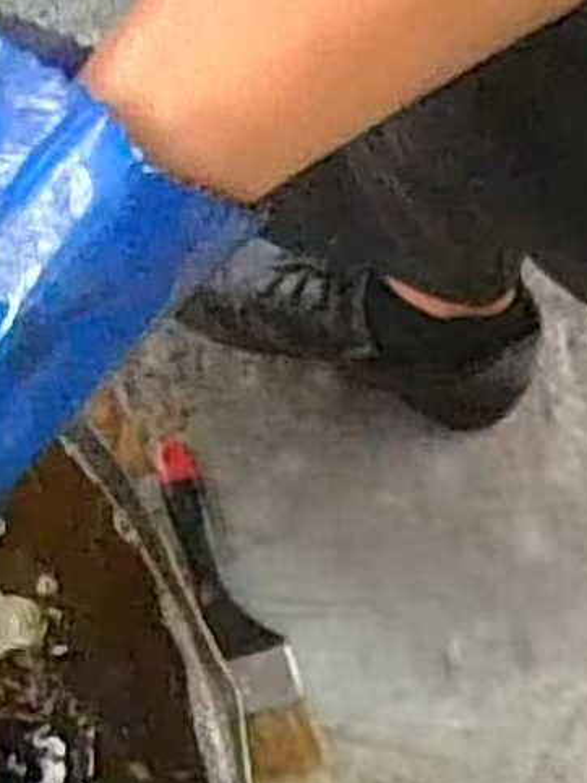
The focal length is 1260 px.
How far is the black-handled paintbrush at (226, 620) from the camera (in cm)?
74.5
